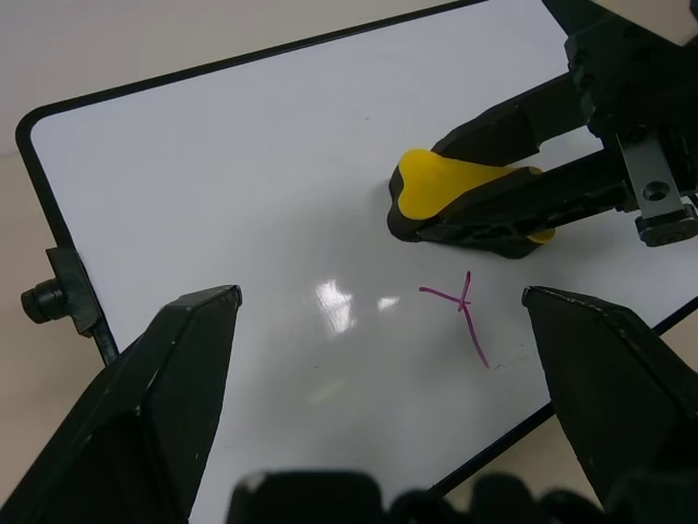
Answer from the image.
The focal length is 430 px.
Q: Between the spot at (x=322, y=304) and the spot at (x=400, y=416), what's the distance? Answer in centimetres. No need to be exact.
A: 5 cm
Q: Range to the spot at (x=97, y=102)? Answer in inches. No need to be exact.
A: 7 in
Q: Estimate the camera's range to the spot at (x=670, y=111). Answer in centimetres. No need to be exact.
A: 12 cm
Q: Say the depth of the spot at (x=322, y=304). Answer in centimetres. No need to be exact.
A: 16 cm
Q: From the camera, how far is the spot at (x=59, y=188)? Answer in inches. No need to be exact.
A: 6 in
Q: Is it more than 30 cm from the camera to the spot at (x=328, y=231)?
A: No
